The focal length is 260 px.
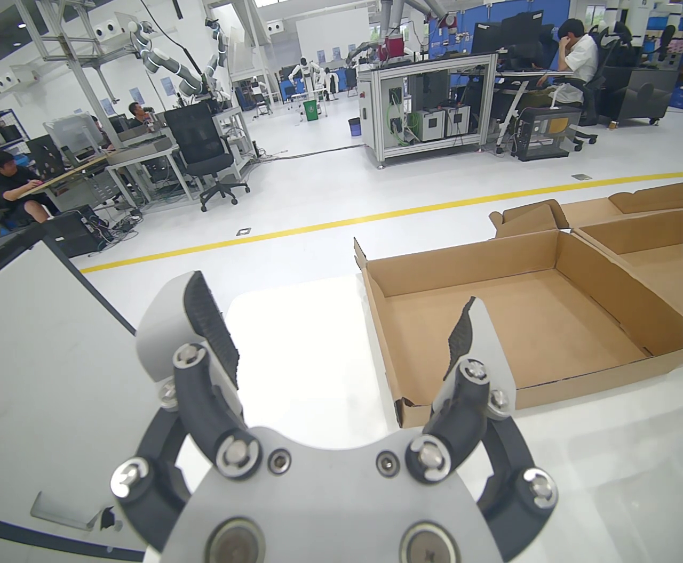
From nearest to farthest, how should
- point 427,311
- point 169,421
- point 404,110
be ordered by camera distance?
point 169,421 → point 427,311 → point 404,110

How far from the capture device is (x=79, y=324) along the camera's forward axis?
410 millimetres

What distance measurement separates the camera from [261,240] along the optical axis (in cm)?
211.6

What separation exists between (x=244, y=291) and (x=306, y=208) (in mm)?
1124

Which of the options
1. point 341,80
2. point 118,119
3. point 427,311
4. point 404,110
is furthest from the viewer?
point 341,80

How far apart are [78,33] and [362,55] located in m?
3.829

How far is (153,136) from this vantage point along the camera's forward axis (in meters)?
3.154

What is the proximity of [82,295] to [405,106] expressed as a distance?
136.86 inches

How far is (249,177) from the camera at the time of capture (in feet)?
11.315

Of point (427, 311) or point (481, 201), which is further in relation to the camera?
point (481, 201)

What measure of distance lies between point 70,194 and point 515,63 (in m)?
5.013

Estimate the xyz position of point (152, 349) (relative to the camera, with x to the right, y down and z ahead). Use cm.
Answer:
(-6.1, 2.2, 8.4)

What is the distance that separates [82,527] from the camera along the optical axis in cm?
32.3

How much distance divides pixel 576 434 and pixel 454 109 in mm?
3306

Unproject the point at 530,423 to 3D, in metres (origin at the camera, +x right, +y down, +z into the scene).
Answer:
(0.200, 0.140, 0.245)

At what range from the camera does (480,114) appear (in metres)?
2.700

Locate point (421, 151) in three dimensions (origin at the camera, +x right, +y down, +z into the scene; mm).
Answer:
(985, -1487, 2790)

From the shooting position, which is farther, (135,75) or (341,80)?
(341,80)

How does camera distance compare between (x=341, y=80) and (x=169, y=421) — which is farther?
(x=341, y=80)

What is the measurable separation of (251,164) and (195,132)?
1.227 m

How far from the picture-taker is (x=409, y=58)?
2489 millimetres

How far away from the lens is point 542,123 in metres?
2.349

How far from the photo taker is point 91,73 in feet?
10.419
